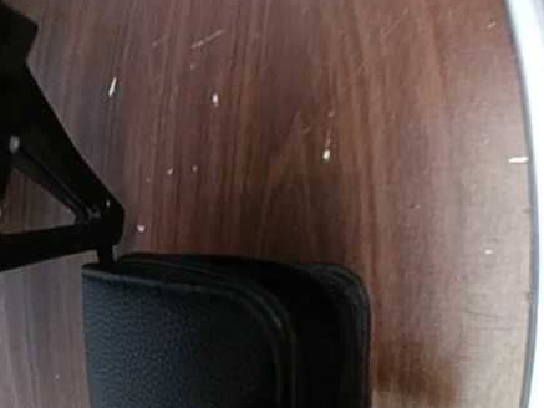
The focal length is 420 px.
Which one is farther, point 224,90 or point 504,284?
point 224,90

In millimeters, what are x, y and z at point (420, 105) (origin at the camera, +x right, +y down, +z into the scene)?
(52, -36, 141)

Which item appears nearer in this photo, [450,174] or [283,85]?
[450,174]

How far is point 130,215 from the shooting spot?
182 mm

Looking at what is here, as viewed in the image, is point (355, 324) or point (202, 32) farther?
point (202, 32)

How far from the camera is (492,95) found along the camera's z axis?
0.131m

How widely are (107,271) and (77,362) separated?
0.083 m

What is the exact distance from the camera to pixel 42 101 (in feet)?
0.376

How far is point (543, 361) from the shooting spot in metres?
0.112

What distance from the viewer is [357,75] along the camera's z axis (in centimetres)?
15.1

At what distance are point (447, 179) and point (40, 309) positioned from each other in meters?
0.208

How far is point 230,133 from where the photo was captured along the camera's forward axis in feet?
0.549

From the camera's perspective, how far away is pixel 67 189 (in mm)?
138

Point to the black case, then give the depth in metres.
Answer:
(199, 361), 0.111 metres

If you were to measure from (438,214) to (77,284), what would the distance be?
166mm

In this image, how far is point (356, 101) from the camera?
0.150m

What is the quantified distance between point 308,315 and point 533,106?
10.5 centimetres

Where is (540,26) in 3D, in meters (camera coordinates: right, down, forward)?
(0.100, -0.068, 0.126)
